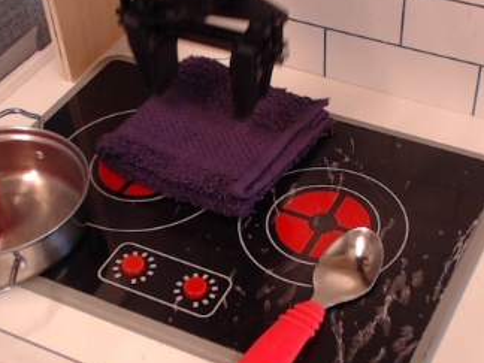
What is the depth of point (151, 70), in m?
0.518
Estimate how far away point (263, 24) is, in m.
0.470
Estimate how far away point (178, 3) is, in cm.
47.8
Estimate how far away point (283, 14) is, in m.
0.471
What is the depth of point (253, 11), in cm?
47.4
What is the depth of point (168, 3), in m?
0.481
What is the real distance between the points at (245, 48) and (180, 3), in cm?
4.2
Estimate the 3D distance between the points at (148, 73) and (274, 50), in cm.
8.3
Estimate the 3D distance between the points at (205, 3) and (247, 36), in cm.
2.8
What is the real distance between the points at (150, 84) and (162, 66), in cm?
1.2
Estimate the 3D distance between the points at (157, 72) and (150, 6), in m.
0.039
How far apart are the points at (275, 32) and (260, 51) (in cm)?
1.4
